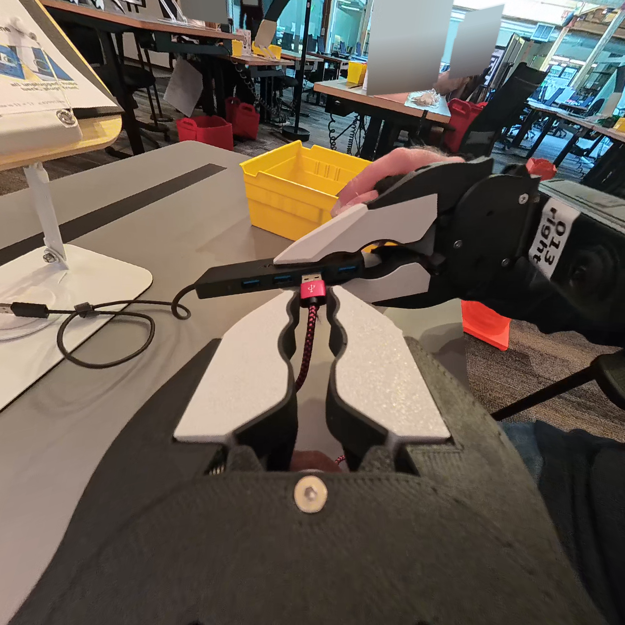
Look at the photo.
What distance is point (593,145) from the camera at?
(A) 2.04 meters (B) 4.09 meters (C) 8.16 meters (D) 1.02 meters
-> (B) 4.09 meters
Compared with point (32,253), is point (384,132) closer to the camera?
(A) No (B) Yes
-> (A) No
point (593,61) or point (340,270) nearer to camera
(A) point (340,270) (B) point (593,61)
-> (A) point (340,270)
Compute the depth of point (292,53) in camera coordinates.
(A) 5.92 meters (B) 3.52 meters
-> (B) 3.52 meters
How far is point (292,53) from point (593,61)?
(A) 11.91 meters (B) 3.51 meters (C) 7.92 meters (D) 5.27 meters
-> (D) 5.27 meters
